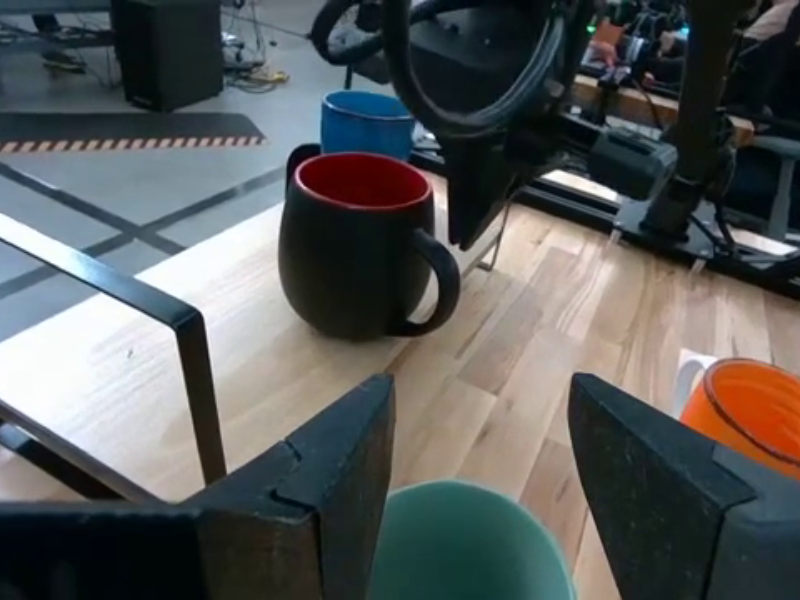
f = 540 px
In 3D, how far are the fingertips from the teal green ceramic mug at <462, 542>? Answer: About 15.4 cm.
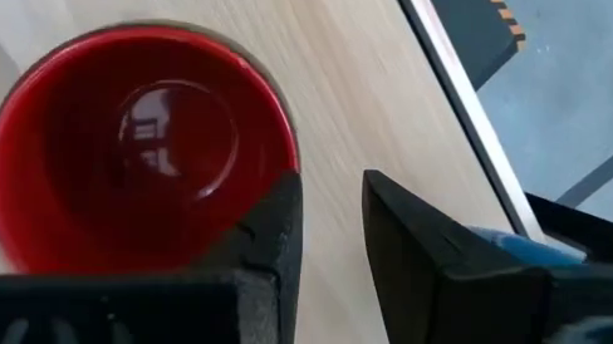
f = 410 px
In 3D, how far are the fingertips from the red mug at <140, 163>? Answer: About 10.9 cm.
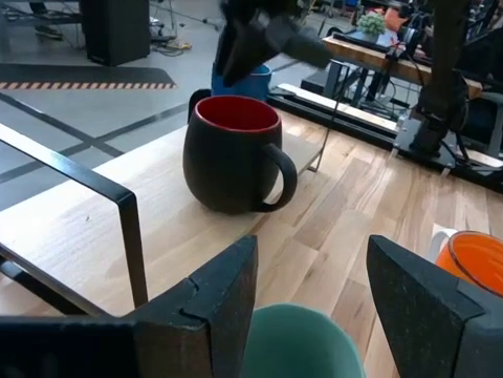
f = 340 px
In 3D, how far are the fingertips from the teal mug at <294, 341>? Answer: About 15.4 cm.
